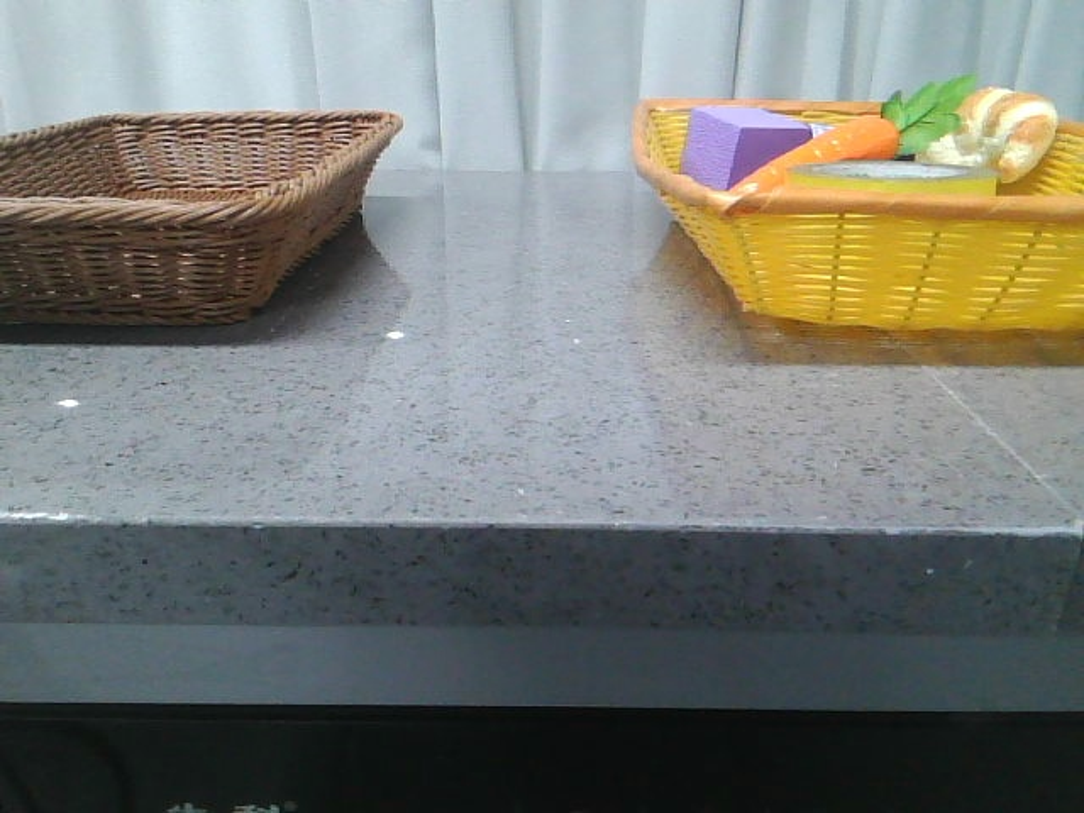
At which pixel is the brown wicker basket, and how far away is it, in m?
(163, 217), 0.350 m
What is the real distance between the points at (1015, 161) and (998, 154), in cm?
1.3
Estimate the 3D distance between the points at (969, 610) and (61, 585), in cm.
28.4
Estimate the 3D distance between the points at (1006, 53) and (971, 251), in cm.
63.3
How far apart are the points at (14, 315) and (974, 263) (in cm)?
43.5
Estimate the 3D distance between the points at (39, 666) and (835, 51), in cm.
82.3
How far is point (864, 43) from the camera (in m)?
0.823
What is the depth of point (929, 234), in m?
0.332
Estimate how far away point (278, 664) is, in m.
0.298
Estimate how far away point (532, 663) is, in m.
0.296
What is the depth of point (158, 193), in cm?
65.6
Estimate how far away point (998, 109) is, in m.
0.572
